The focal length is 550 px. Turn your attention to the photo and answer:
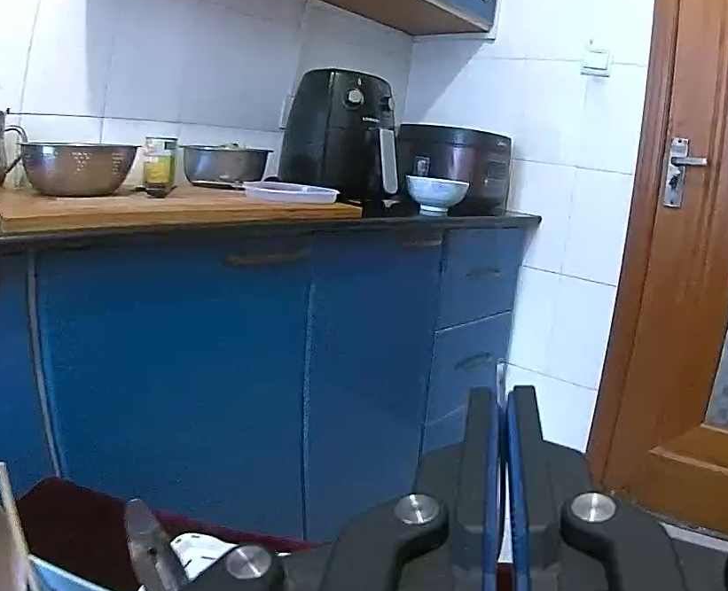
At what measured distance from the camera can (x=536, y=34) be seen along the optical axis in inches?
54.73

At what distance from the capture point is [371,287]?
3.449 feet

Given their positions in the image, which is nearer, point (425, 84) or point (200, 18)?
point (200, 18)

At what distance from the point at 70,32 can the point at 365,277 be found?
82.6 centimetres

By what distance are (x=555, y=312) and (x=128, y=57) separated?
128.9 centimetres

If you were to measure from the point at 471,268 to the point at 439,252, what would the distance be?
0.481 feet

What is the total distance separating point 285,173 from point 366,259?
368 mm

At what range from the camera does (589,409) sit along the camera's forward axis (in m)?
1.428

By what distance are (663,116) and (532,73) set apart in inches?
16.27

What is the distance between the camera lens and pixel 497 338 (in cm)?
149.4

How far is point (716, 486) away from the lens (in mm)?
1173

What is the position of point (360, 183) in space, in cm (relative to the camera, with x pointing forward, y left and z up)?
(119.5, 1.2, 24.6)

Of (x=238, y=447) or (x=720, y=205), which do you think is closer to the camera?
(x=238, y=447)

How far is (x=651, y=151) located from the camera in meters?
1.207

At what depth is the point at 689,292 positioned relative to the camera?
119.0 cm

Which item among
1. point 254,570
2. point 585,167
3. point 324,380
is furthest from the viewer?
point 585,167

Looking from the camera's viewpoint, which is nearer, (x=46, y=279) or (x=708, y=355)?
(x=46, y=279)

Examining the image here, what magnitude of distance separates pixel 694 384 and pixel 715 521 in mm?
417

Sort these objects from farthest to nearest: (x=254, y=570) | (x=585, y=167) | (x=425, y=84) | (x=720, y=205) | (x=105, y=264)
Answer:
(x=425, y=84) > (x=585, y=167) > (x=720, y=205) > (x=105, y=264) > (x=254, y=570)

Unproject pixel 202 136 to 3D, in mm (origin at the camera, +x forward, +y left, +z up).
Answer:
(1257, 409, 373)

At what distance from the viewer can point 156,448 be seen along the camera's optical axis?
767 mm

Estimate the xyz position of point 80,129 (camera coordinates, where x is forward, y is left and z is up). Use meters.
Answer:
(1.021, 0.630, 0.332)

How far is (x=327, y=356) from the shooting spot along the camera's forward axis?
100.6cm
